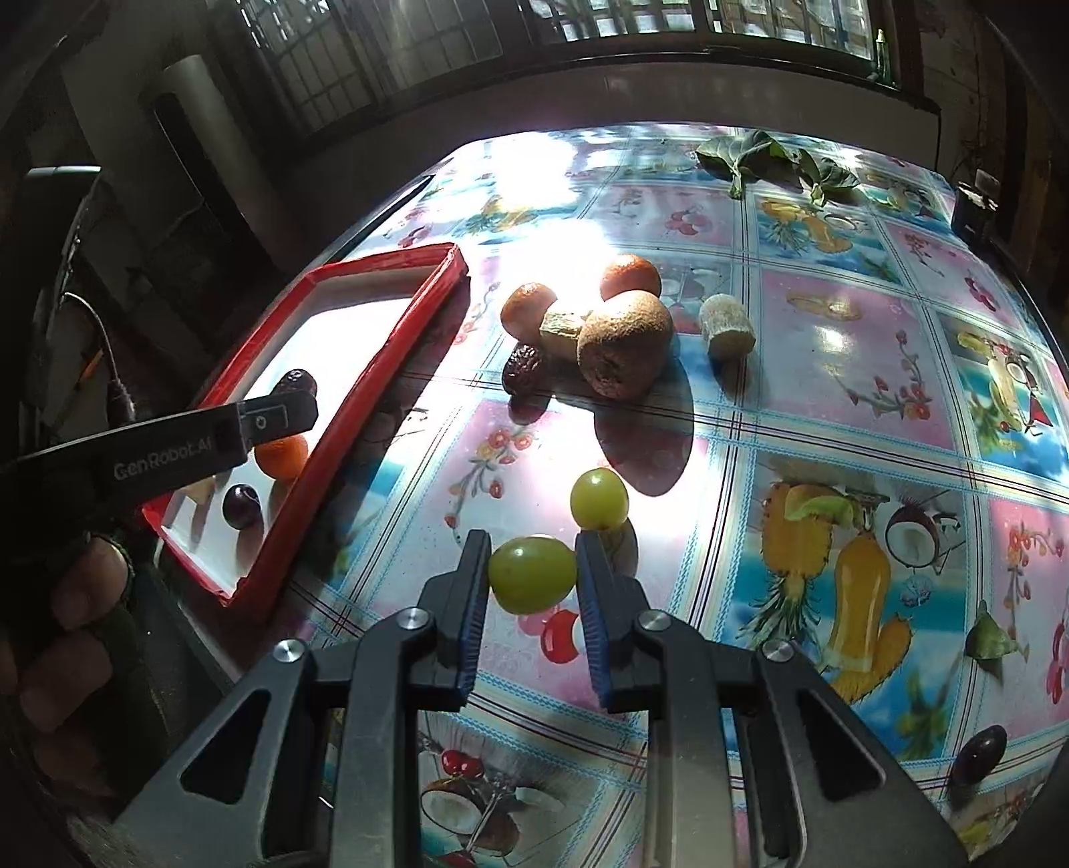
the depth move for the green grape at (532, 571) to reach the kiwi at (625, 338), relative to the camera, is farther
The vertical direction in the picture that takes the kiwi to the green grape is down.
